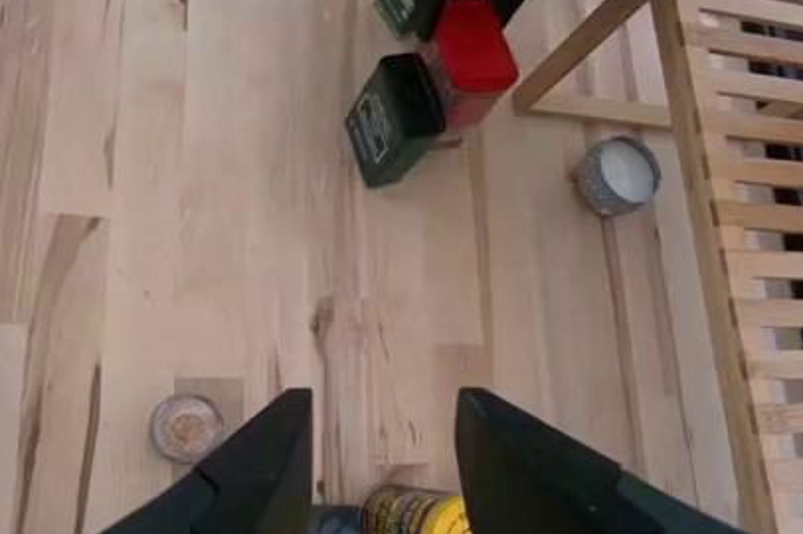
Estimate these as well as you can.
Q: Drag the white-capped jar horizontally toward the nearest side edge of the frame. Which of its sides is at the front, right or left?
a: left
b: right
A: b: right
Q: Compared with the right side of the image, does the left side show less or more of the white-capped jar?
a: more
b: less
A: b: less
